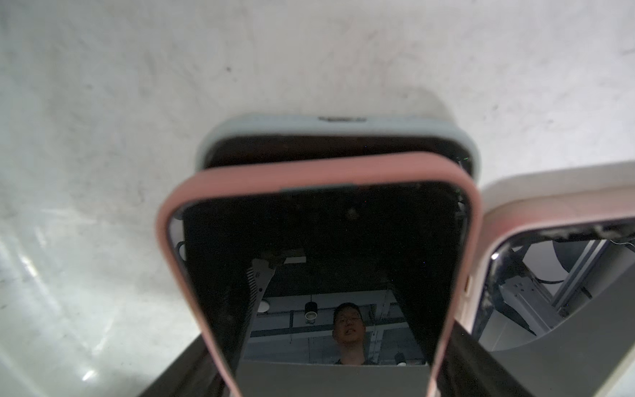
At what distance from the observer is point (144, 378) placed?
11.9 centimetres

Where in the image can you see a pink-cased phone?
(321, 214)

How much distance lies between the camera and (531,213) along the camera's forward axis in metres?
0.070

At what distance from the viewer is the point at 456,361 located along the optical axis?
0.223 feet

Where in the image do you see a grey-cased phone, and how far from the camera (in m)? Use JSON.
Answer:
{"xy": [336, 127], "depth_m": 0.061}

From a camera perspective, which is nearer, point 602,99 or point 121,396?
point 602,99

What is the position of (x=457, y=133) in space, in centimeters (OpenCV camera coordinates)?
(3.6, -1.6, 6.1)

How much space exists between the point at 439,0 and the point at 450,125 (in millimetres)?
26

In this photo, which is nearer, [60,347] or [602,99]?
[602,99]

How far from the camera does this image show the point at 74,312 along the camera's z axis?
0.316 ft

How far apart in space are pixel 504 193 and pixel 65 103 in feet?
0.387

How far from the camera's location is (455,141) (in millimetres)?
62

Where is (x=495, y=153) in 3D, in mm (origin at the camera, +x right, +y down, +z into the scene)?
(48, -11, 63)

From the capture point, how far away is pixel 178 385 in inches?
2.60

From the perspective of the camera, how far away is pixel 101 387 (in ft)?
0.393

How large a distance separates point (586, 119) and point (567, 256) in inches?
1.69

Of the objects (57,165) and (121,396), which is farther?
(121,396)

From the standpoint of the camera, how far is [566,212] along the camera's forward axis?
2.68 inches

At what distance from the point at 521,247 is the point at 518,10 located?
6.1cm
